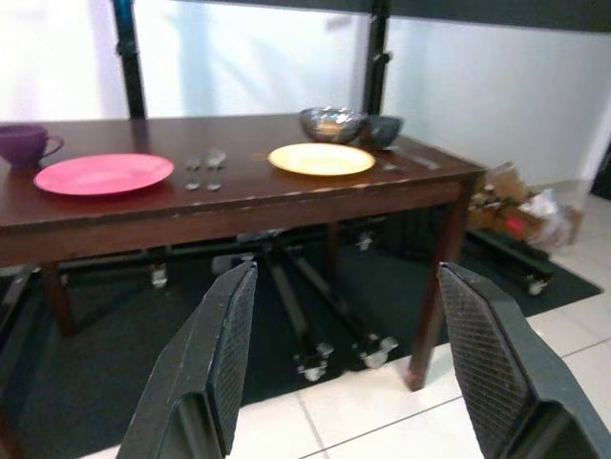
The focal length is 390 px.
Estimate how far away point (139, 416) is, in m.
0.060
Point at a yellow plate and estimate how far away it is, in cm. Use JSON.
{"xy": [302, 158], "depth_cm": 74.3}
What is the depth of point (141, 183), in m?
0.588
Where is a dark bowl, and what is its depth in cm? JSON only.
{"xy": [331, 124], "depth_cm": 85.5}
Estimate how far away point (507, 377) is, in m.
0.071
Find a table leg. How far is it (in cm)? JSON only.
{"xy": [452, 233], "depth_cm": 79.4}
